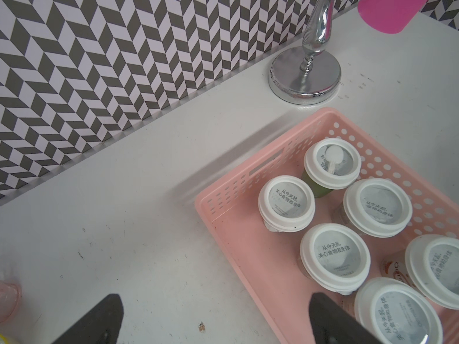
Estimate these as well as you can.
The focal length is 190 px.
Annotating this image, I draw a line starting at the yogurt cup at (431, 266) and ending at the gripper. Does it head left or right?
left
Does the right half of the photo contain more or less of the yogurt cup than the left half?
more
